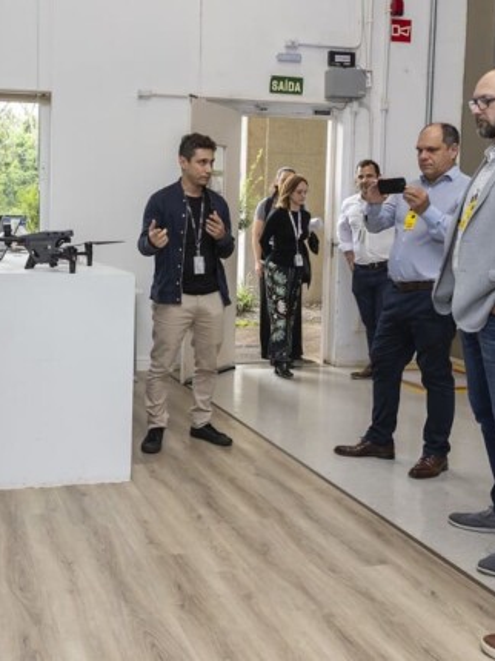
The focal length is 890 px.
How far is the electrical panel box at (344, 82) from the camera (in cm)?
748.4
